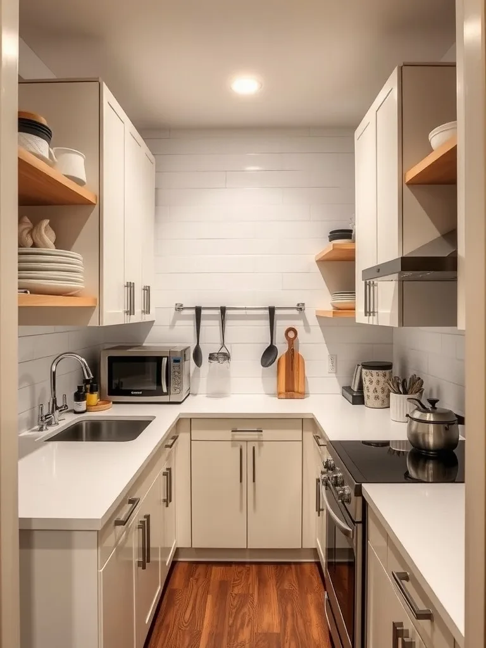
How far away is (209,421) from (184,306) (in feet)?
2.93

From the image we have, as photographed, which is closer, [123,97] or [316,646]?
[316,646]

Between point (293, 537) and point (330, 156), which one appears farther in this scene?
point (330, 156)

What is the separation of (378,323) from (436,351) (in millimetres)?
562

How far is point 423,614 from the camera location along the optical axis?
104 cm

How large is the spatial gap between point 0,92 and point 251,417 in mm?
2178

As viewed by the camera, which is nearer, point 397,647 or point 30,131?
point 397,647

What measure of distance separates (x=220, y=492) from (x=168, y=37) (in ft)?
7.51

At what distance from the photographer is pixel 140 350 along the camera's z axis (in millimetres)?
2902

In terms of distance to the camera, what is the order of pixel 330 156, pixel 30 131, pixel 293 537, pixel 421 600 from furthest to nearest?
pixel 330 156, pixel 293 537, pixel 30 131, pixel 421 600

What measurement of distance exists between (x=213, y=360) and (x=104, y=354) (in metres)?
0.69

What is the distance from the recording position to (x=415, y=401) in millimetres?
2516

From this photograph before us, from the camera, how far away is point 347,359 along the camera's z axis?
323 cm

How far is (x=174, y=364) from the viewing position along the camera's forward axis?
113 inches

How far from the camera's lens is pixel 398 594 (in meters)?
1.21

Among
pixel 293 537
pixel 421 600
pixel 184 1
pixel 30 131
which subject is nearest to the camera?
pixel 421 600

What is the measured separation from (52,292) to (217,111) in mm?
1798

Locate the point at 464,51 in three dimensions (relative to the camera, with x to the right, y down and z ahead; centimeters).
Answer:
(32, -39, 69)

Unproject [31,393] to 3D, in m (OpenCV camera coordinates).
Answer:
(-0.99, 0.33, 2.24)

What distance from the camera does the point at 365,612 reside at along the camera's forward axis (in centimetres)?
157

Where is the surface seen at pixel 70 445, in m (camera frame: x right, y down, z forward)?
(-0.73, 0.51, 2.04)

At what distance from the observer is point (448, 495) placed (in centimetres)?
149

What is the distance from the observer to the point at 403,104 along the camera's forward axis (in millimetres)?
1815
